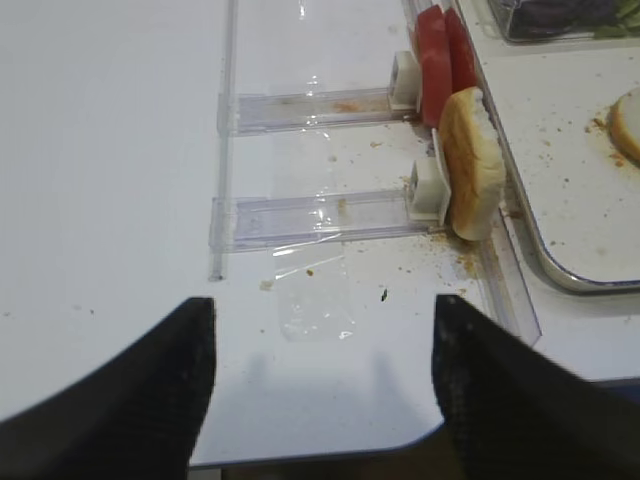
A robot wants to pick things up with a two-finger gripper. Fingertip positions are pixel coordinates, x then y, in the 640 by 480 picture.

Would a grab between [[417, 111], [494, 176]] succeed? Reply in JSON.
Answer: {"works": false, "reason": "finger_hits_object"}

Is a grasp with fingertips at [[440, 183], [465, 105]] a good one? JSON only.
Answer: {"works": false, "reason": "slips"}

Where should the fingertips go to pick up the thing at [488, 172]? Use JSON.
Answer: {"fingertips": [[410, 161], [508, 159]]}

